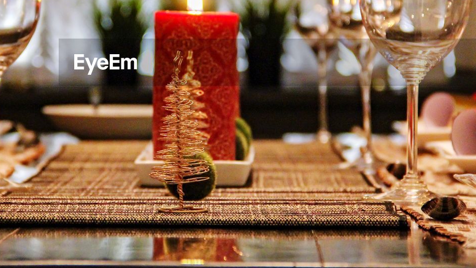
The depth of the lit candle seen at (205, 67) is 100.1 centimetres.
From the lens, the white plate seen at (222, 169) is about 100.7 centimetres away.
Between the wire christmas tree ornament seen at (180, 143) and the textured table runner seen at (135, 205), the distance is 5.8 centimetres.
The wire christmas tree ornament seen at (180, 143) lies at roughly 90.0 centimetres from the camera.
A straight line from the white plate seen at (222, 169) to the lit candle seen at (205, 67) would be 8.6 centimetres long.
